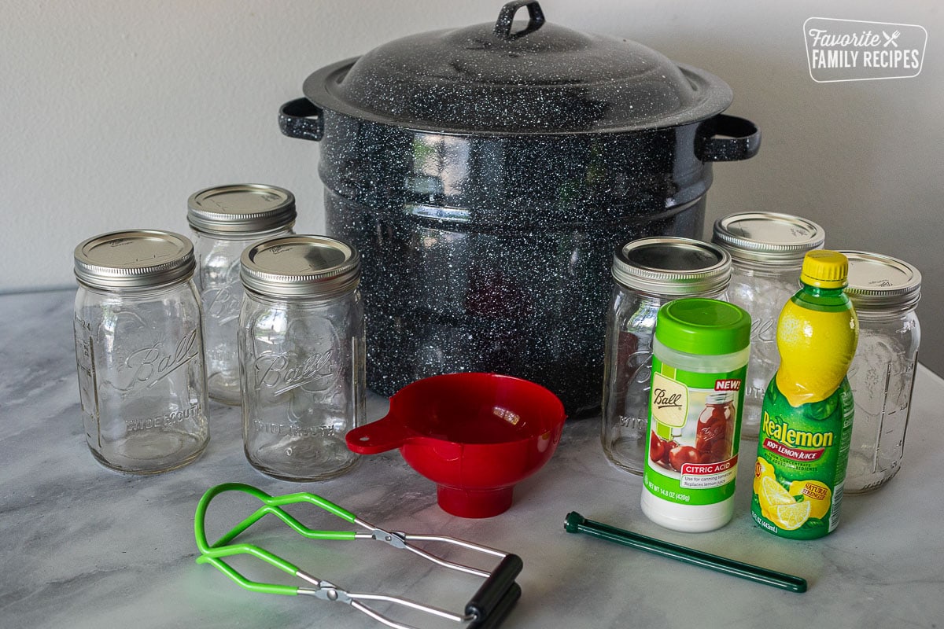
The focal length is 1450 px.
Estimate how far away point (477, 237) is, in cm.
111.9
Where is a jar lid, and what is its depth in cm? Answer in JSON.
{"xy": [671, 266], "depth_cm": 109.9}
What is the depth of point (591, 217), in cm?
111.2
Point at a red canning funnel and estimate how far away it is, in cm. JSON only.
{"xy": [469, 436], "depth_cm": 111.2}
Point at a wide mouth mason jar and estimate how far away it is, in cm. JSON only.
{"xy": [300, 354], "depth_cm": 113.4}
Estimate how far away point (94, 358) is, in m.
1.125
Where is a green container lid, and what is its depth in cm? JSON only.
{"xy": [703, 326], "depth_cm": 99.9}
